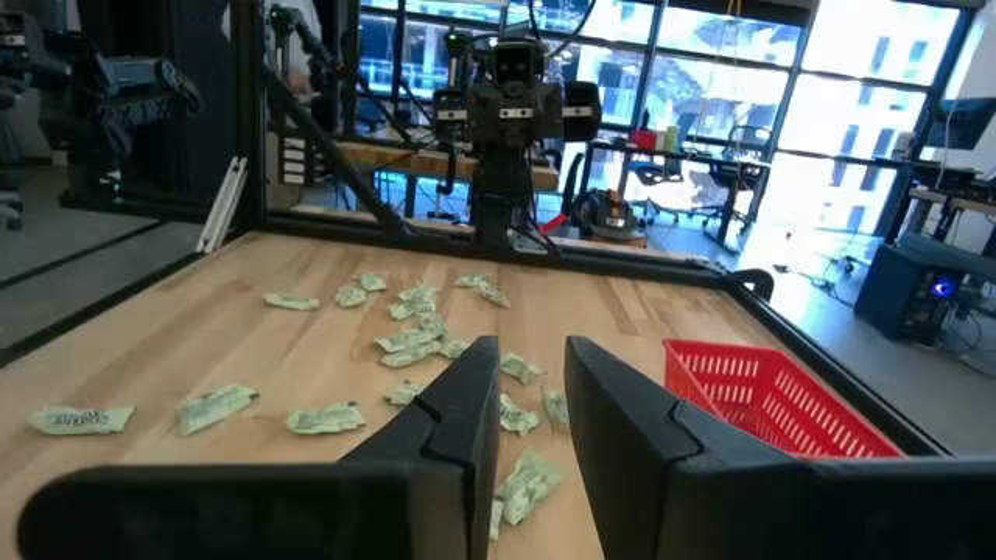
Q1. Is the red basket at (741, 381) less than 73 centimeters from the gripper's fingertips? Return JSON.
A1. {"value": true}

